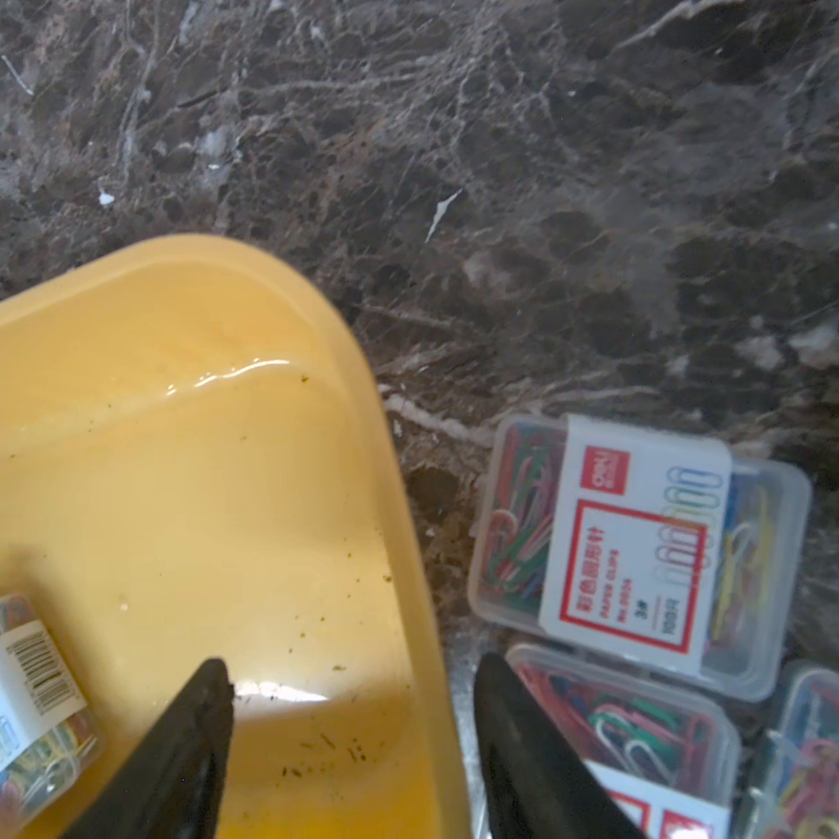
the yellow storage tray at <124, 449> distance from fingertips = 13 centimetres.
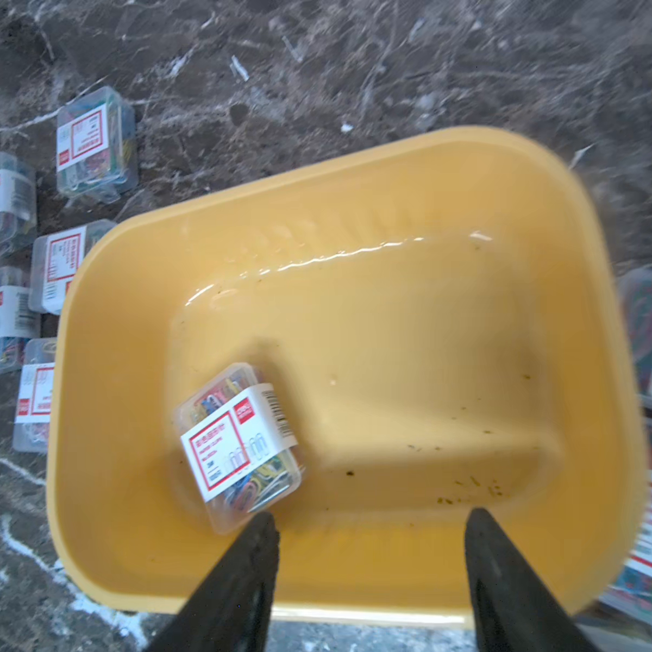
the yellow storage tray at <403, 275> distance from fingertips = 13 centimetres.
